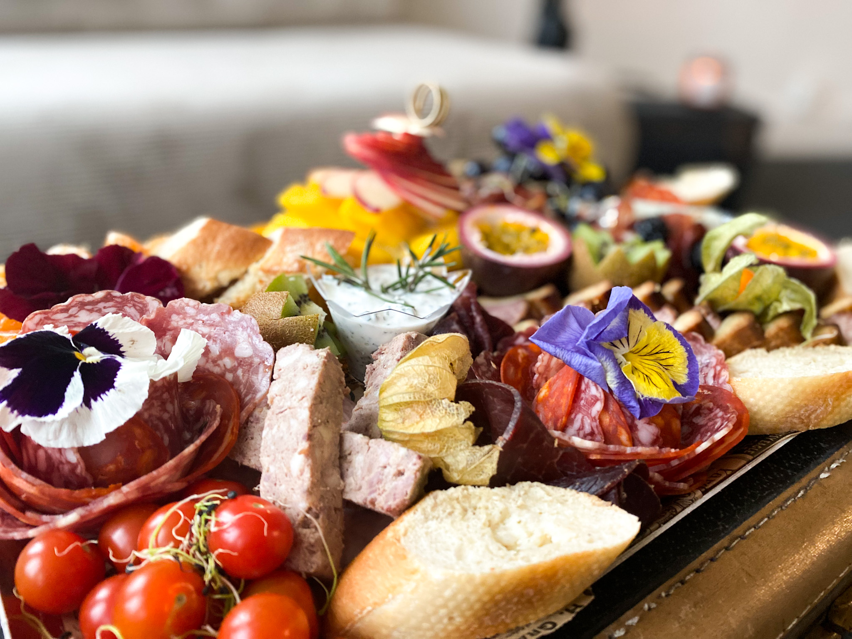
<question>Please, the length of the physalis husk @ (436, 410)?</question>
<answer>2 inches</answer>
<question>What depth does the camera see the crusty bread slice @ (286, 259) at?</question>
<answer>16 inches</answer>
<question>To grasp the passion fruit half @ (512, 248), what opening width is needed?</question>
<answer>2 inches</answer>
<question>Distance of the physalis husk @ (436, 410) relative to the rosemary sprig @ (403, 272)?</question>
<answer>4 inches</answer>
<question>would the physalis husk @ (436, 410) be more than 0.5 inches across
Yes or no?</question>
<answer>yes</answer>
